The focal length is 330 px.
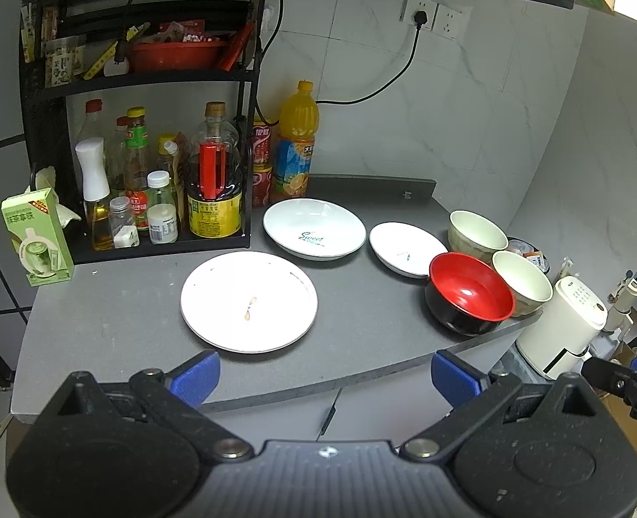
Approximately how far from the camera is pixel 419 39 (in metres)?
0.634

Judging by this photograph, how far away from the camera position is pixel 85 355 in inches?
14.15

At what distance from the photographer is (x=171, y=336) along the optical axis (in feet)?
1.385

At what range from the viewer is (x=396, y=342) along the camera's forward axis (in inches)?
19.02

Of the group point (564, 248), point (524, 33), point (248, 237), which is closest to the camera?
point (248, 237)

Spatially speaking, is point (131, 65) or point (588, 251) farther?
point (588, 251)

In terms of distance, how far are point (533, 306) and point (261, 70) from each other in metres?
0.714

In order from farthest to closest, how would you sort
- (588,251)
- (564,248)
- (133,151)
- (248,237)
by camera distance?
(564,248) → (588,251) → (248,237) → (133,151)

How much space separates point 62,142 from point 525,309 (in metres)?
0.989

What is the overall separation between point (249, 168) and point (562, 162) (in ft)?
3.820

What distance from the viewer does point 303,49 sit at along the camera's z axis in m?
0.588

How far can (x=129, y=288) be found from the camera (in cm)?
47.4

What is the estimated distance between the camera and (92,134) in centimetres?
47.6

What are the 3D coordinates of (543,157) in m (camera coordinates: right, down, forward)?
(0.896, -0.421, 1.039)

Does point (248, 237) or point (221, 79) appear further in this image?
point (248, 237)

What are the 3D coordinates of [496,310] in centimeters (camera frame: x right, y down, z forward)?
(31.3, 8.8, 51.3)

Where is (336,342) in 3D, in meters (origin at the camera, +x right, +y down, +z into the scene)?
(0.027, 0.121, 0.467)

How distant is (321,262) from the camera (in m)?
0.609

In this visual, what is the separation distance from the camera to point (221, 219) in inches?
21.67

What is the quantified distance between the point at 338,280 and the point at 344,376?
196mm

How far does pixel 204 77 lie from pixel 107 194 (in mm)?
256

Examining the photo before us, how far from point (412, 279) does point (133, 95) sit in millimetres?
669

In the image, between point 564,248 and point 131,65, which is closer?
point 131,65
